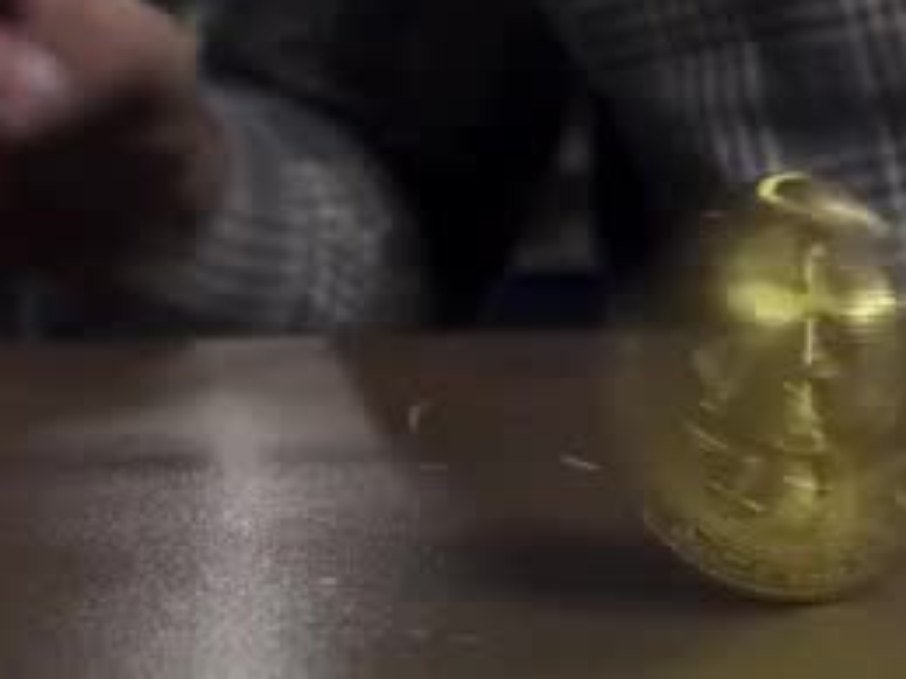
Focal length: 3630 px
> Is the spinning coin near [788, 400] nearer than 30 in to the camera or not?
yes
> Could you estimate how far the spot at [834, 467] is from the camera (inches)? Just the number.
13.5
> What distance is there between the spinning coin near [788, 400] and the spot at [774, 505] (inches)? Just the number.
0.4
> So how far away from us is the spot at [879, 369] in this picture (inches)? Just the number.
13.5
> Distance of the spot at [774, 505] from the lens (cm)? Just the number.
34.1
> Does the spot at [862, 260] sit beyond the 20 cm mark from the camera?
yes
